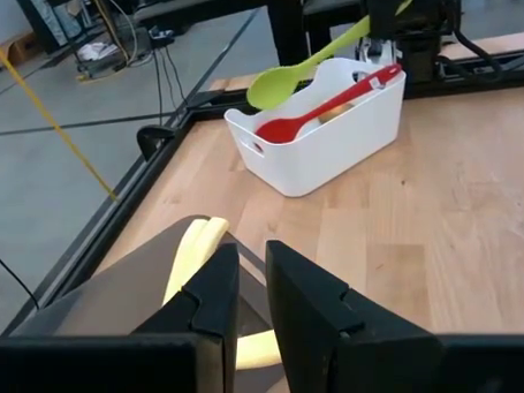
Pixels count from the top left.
> in the picture, is the pale yellow utensil at [191, 255] down or up relative to the red spoon at [325, 103]?
down
> Which horizontal direction in the frame leads the pale yellow utensil at [191, 255] to the red spoon at [325, 103]?
right
> Destination is the pale yellow utensil at [191, 255]. Moving the red spoon at [325, 103] there: closer to the camera or farther from the camera?
closer
